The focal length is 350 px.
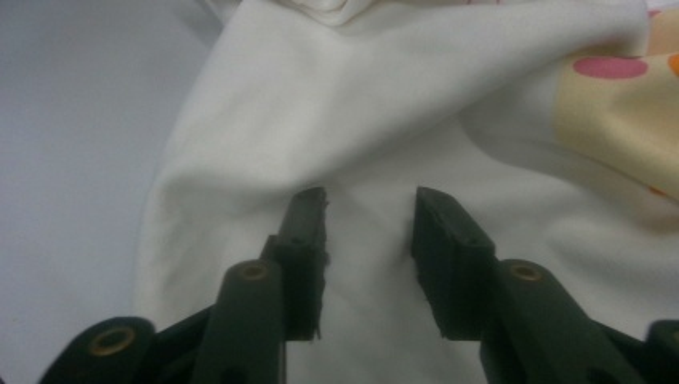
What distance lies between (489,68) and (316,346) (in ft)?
0.286

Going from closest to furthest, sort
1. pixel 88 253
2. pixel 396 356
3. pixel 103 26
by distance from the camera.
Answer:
pixel 396 356 < pixel 88 253 < pixel 103 26

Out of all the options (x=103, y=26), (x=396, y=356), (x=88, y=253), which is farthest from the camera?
(x=103, y=26)

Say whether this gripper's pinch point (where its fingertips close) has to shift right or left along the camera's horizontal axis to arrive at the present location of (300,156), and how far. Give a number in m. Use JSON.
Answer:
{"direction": "left", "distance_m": 0.020}

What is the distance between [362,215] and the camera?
10.0cm

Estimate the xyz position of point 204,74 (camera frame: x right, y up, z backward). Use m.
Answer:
(-0.043, 0.038, -0.111)

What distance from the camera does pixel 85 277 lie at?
0.115 m

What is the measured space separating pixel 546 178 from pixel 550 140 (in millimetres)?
11

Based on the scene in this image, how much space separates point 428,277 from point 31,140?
15.2cm

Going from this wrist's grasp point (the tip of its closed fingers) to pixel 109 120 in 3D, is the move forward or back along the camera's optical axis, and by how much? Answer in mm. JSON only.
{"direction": "forward", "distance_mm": 19}

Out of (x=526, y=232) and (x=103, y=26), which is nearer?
(x=526, y=232)

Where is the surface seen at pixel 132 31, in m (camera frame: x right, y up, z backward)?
(-0.086, 0.067, -0.143)

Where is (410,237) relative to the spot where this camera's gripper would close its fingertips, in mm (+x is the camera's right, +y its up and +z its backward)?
(11, -6, 16)

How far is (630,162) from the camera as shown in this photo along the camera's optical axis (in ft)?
0.302

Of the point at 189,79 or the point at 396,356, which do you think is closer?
the point at 396,356

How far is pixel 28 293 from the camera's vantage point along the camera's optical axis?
11.5 centimetres

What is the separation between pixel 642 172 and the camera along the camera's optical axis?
91 mm

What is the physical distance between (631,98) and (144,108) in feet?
0.518

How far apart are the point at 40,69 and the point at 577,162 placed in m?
0.197

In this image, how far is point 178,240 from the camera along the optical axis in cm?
9.6

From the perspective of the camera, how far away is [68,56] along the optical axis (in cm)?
14.1

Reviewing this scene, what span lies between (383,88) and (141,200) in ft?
0.278

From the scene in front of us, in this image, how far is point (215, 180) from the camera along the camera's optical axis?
0.315 ft

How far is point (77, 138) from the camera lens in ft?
0.427

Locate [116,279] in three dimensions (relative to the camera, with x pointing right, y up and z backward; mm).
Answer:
(-73, -28, -113)

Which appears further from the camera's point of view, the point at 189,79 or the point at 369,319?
the point at 189,79

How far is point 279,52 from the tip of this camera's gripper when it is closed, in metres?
0.060
